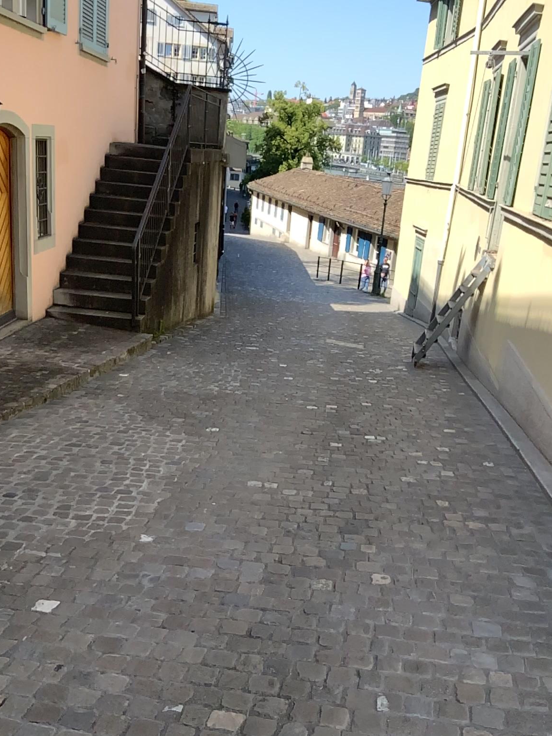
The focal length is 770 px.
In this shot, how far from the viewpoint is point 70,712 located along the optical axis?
2.25 meters

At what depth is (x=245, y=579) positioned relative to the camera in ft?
10.3

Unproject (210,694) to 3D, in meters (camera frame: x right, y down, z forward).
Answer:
(-0.20, 1.01, 2.36)

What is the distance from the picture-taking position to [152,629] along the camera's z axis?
107 inches

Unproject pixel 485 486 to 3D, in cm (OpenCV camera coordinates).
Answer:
(124, 70, 448)

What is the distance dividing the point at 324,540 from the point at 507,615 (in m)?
0.94

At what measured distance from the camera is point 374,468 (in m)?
4.69

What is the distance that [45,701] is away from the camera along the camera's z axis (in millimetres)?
2300

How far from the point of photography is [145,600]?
291 cm

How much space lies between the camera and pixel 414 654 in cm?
261

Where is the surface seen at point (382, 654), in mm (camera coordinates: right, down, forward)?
(365, 989, 2603)

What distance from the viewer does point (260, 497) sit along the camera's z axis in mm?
4103

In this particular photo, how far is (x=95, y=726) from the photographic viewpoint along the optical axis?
2.20 m
